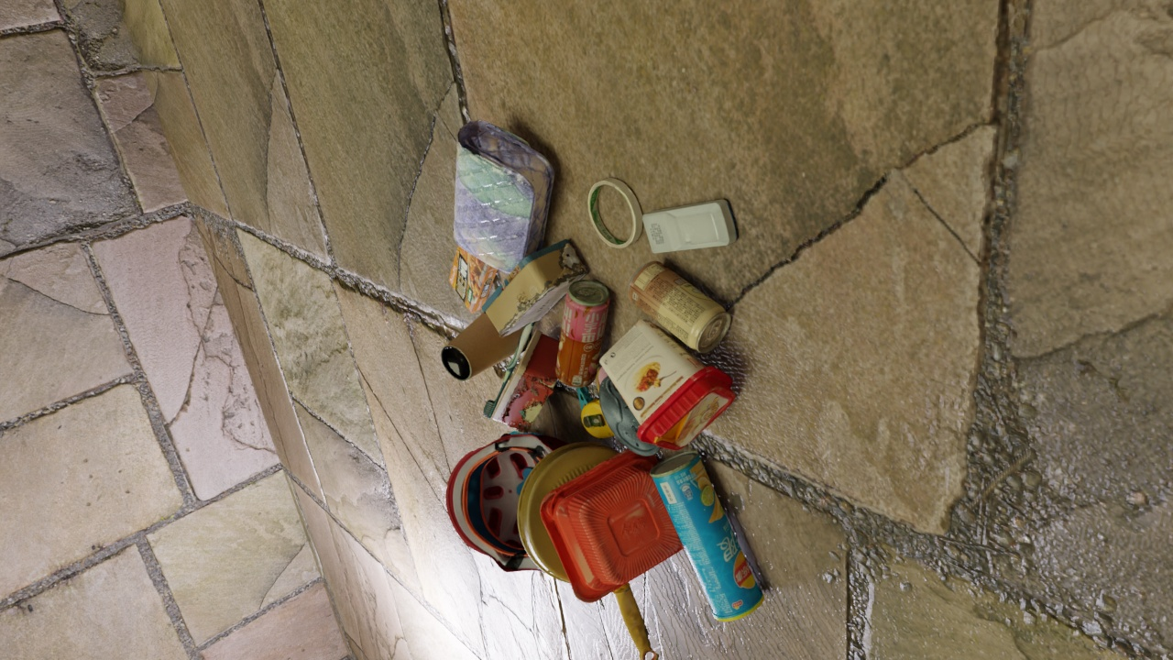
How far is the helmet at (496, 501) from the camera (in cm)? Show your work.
Endpoints: (534, 433), (503, 570)
True size ≈ 21.7 cm
Size in pixels = √((534 − 503)² + (570 − 433)²) = 140 px
Focal length ≈ 840 px
Distance = focal length × true size / size in pixels = 840 × 21.7 / 140 = 130.2 cm
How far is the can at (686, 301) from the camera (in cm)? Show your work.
Endpoints: (635, 275), (723, 338)
True size ≈ 12.5 cm
Size in pixels = √((723 − 635)² + (338 − 275)²) = 108 px
Distance = focal length × true size / size in pixels = 840 × 12.5 / 108 = 97.2 cm
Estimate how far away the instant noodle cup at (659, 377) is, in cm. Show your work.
Endpoints: (617, 340), (703, 430)
True size ≈ 14.4 cm
Size in pixels = √((703 − 617)² + (430 − 340)²) = 124 px
Distance = focal length × true size / size in pixels = 840 × 14.4 / 124 = 97.5 cm
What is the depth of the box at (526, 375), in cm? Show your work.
Endpoints: (554, 338), (508, 426)
True size ≈ 14.8 cm
Size in pixels = √((554 − 508)² + (426 − 338)²) = 99 px
Distance = focal length × true size / size in pixels = 840 × 14.8 / 99 = 125.6 cm
